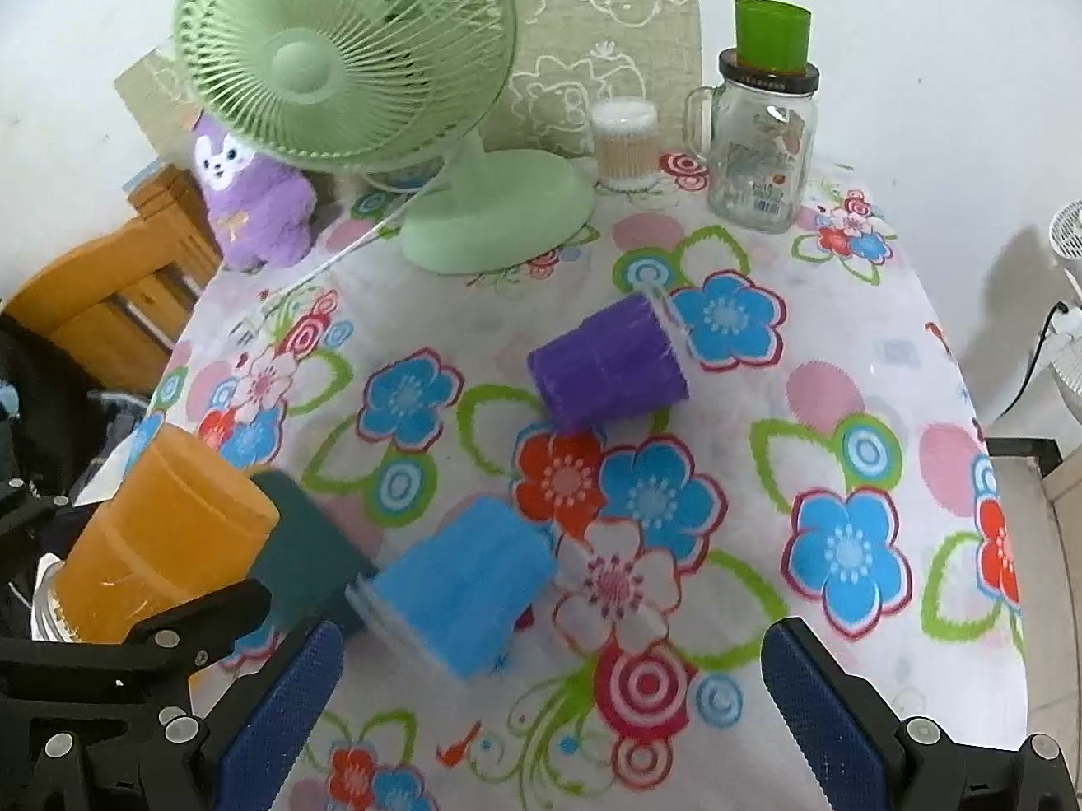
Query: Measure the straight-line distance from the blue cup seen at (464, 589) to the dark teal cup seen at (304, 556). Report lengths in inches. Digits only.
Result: 3.7
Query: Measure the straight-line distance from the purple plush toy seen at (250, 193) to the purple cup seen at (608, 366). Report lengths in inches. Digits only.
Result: 15.7
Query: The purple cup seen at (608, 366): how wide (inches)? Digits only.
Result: 2.8
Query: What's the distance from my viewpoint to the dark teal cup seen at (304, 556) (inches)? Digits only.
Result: 9.3
